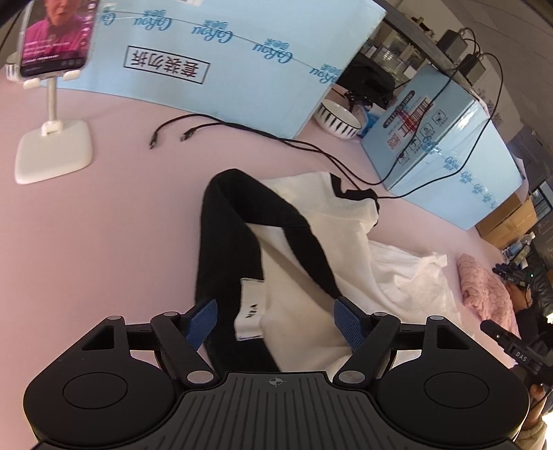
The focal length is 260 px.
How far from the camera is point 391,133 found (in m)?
0.498

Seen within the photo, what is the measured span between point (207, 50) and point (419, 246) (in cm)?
48.7

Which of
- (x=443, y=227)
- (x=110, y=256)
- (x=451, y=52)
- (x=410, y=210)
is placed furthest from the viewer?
(x=443, y=227)

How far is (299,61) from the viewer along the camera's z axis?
29.4 centimetres

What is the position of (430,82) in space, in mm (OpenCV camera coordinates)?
(319, -326, 392)

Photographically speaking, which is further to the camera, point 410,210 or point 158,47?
point 410,210

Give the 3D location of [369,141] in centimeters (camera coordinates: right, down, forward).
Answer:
(22.3, -23.5, 56.2)

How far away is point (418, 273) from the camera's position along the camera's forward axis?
0.342m

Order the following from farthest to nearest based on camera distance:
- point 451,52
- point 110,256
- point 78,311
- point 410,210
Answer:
point 410,210 → point 451,52 → point 110,256 → point 78,311

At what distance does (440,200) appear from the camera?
1.774 ft

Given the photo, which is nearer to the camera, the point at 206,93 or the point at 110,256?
the point at 110,256

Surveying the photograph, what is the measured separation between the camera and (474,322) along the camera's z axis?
1.347 ft

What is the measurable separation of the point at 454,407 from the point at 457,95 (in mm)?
519

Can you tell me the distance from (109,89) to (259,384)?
42.8 centimetres

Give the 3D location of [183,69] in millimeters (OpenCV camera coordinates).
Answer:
(-131, -238, 286)

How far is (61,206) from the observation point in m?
0.178

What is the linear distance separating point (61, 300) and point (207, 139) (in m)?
0.269

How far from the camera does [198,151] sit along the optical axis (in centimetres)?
30.3

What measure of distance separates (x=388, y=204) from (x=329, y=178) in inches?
6.84

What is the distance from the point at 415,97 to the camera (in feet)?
1.423

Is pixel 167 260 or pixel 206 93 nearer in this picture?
pixel 167 260

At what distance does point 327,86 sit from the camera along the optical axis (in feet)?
1.071

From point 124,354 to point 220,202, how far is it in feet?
0.538
